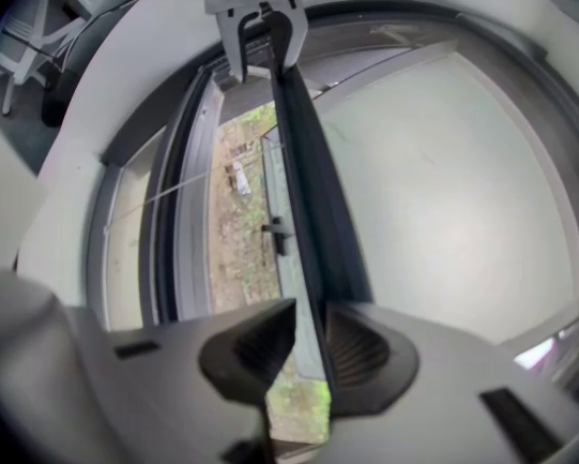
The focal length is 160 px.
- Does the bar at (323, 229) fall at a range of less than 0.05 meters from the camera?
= No
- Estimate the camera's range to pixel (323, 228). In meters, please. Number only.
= 0.120
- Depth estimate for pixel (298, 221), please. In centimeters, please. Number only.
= 12.6
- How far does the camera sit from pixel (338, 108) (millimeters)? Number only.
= 418
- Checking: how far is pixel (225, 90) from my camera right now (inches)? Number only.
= 15.3
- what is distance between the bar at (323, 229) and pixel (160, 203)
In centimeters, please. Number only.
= 22.3
